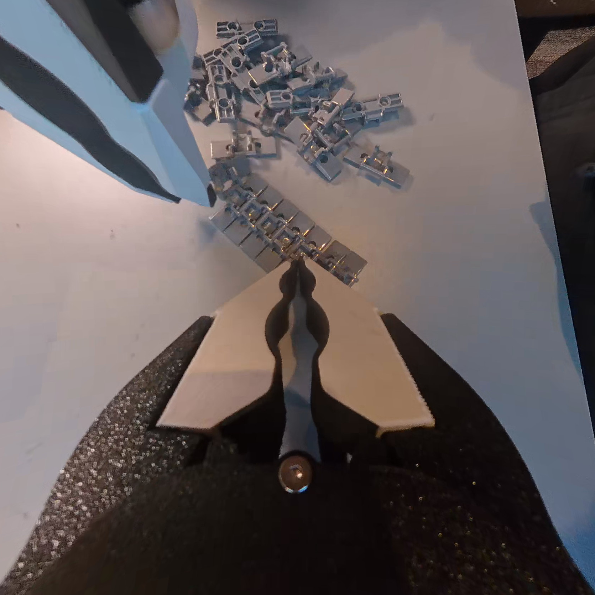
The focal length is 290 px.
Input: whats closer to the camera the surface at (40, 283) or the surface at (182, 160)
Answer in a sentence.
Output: Of the surface at (40, 283) and the surface at (182, 160), the camera is closer to the surface at (182, 160).
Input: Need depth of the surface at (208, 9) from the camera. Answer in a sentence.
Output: The surface at (208, 9) appears at a camera distance of 18.3 cm.
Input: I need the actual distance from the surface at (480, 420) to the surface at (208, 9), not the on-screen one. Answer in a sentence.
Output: From the surface at (480, 420) to the surface at (208, 9) it is 26.5 cm.
